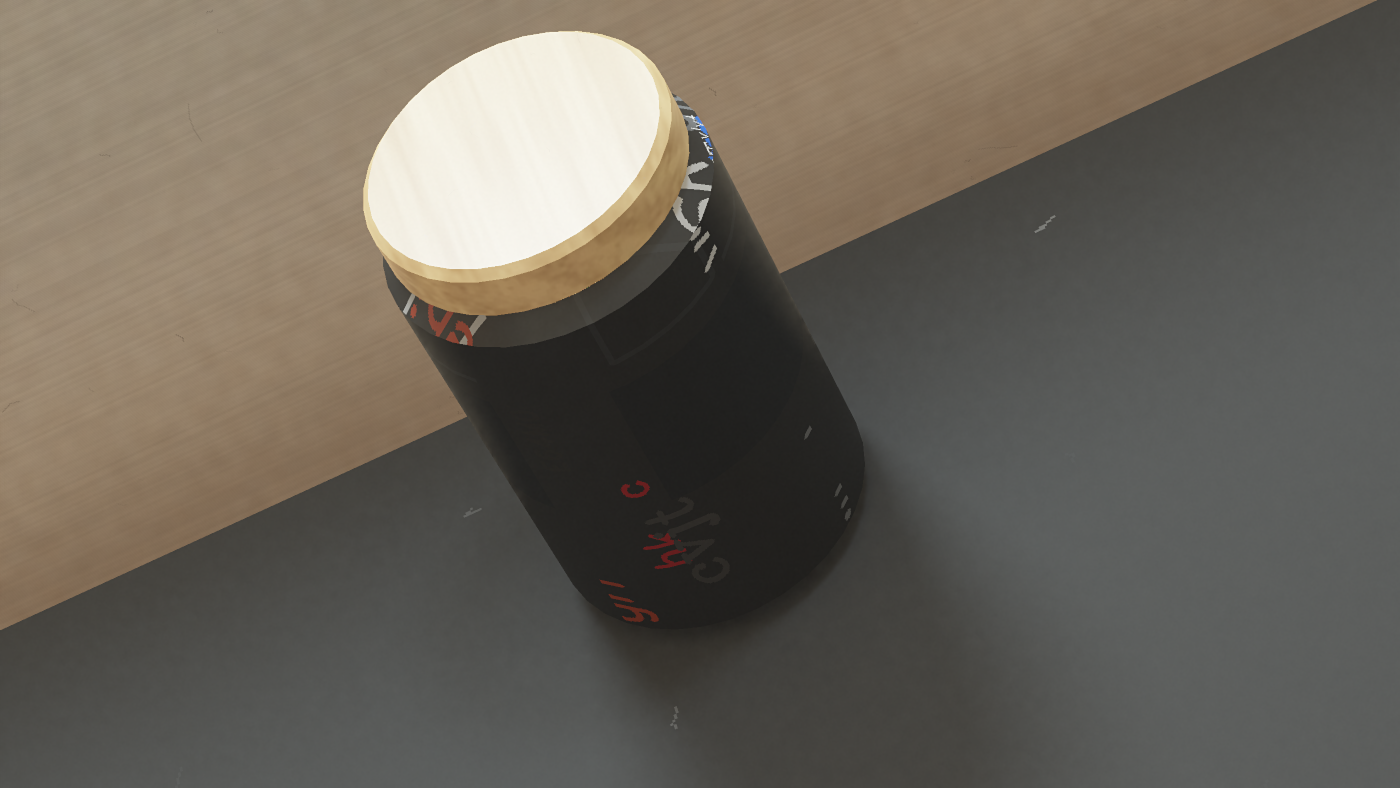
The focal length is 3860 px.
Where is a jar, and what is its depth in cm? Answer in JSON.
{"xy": [615, 328], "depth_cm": 82.0}
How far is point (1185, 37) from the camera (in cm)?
107.7
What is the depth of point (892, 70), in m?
1.058
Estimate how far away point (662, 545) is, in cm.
87.1
